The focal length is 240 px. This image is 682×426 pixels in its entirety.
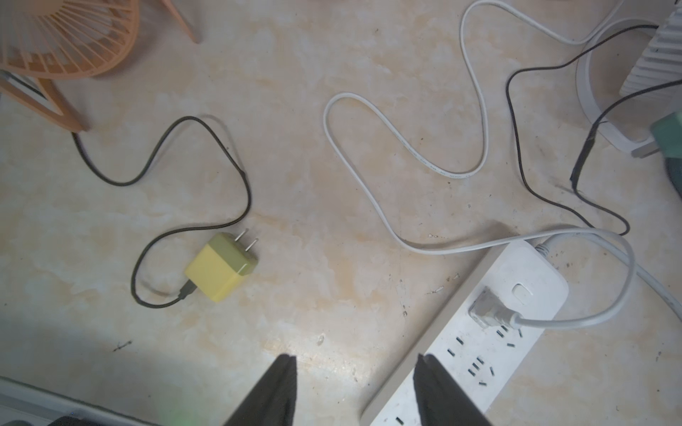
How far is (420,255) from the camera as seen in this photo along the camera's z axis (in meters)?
0.24

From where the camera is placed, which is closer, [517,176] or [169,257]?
[169,257]

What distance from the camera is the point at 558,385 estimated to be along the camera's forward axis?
237 mm

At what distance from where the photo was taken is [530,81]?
0.847 ft

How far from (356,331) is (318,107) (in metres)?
0.21

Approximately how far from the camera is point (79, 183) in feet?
0.72

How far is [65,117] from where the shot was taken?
212mm

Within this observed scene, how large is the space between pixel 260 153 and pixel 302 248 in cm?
9.7

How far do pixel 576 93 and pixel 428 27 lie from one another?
0.18 meters

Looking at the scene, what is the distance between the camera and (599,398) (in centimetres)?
23.9

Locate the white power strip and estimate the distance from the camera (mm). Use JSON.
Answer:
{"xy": [535, 268], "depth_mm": 212}

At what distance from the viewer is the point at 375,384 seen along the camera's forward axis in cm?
22.6

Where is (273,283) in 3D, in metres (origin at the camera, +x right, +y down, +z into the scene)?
(-0.066, 0.059, 0.226)

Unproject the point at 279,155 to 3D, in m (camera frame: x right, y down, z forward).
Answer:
(-0.064, -0.056, 0.235)

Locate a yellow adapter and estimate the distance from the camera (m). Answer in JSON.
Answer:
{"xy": [221, 267], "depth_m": 0.200}

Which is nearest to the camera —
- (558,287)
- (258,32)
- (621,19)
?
(558,287)

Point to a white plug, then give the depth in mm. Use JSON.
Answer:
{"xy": [487, 310], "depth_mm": 198}

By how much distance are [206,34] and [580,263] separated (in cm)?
44.0

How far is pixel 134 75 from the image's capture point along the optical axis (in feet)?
0.75

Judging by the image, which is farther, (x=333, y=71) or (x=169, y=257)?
(x=333, y=71)
